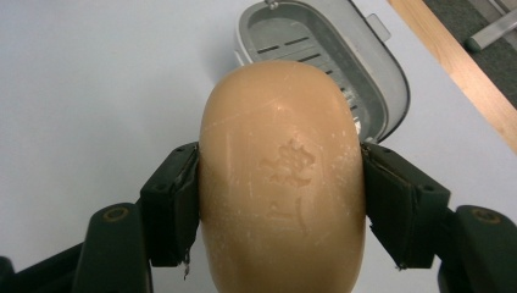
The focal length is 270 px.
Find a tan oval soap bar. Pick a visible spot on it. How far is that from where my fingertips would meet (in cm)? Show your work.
Where the fingertips would meet: at (279, 161), depth ≈ 11.2 cm
Tan oval soap bar: at (282, 193), depth ≈ 7.0 cm
Ahead = object depth − fingertip depth = 7.0 − 11.2 = -4.2 cm
Right of the fingertips ≈ -0.2 cm
Down from the fingertips ≈ 0.6 cm
Distance = √(ahead² + right² + down²) = √((-4.2)² + (-0.2)² + 0.6²) = 4.2 cm
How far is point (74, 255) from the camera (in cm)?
6.3
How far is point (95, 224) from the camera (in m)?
0.062
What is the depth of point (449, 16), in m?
1.069
